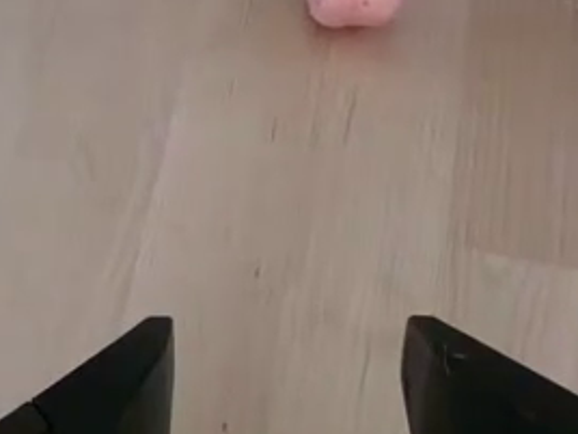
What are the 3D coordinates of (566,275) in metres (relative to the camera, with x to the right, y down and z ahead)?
(0.086, 0.018, 0.229)

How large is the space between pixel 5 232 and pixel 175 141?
0.061 metres

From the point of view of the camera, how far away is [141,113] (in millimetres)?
225

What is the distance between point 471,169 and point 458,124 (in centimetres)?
1.6

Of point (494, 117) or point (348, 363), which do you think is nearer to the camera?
point (348, 363)

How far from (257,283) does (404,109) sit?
0.255ft

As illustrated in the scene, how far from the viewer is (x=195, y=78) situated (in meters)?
0.231

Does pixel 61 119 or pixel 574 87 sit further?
pixel 574 87

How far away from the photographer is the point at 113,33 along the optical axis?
0.761 ft

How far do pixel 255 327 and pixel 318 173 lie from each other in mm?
53

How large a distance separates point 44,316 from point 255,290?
0.209 feet

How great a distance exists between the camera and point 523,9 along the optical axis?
257 millimetres

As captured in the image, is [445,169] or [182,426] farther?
[445,169]

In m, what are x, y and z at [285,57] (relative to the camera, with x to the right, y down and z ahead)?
(-0.002, -0.054, 0.238)

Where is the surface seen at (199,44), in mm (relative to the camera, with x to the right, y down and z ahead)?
(-31, -58, 235)

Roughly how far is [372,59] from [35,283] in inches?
5.24

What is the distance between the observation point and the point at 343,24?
0.234 meters

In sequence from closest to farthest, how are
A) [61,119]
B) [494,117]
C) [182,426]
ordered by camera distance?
[182,426], [61,119], [494,117]

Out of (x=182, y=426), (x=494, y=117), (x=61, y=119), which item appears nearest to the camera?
(x=182, y=426)

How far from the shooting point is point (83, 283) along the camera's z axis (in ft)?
0.674

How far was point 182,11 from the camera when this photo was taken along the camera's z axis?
0.782 feet

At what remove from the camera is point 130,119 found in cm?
22.4

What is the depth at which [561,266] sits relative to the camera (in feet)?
0.752
